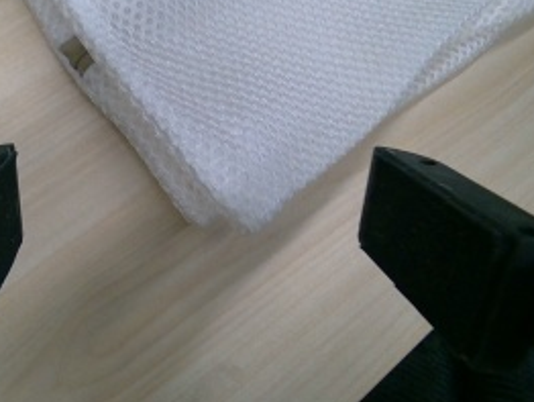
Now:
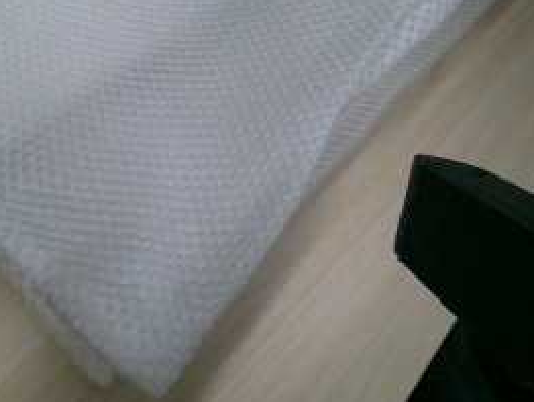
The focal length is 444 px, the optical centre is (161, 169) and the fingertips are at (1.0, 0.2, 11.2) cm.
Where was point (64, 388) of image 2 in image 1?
[161, 230]
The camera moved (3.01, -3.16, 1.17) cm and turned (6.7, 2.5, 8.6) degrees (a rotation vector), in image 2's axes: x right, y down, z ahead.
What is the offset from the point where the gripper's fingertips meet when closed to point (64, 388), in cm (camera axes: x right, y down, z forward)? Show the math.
Match in image 1: (161, 230)
Lens distortion: small
With the camera's turn undone = (161, 230) rotated by (-6.7, -2.5, -8.6) degrees = (155, 285)
Parallax in y = 285 - 388 = -103 px
Pixels from centre = 285 - 169 = 116 px
Depth = (focal length * move down - pixels from centre * move ahead) / parallax = (444 * (-3.16) - 116 * 1.17) / (-103) = (-1403.04 - 135.72) / (-103) = -1538.76 / (-103) = 14.9 cm
Right of the camera = (x - centre x) * depth / focal length = (64 - 161) * 14.9 / 444 = -3.3 cm
Down from the camera = (y - centre y) * depth / focal length = (388 - 169) * 14.9 / 444 = 7.3 cm
From the fingertips = (right, down, depth) - fingertips = (-3.3, 7.3, 14.9) - (1.0, 0.2, 11.2) = (-4.3, 7.1, 3.7) cm
Between the fingers? no
